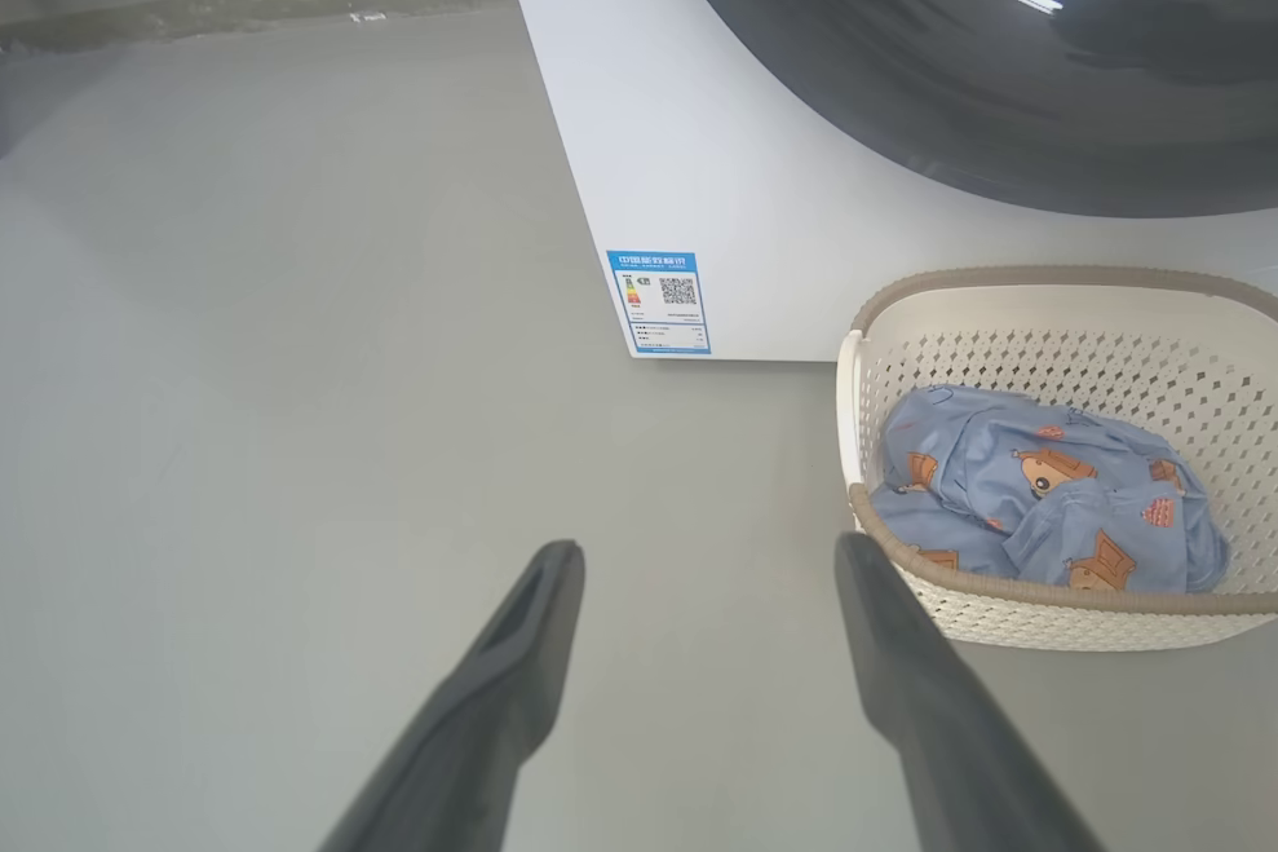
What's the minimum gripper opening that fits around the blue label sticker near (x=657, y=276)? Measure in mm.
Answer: roughly 63 mm
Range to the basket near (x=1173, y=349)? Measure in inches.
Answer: It's about 16.3 in away.
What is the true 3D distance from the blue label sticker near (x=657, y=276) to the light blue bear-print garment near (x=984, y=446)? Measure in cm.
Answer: About 24.7 cm apart.
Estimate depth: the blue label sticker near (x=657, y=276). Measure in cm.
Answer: I'd say 45.1 cm.
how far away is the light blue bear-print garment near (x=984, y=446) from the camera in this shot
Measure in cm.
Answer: Approximately 39.3 cm.
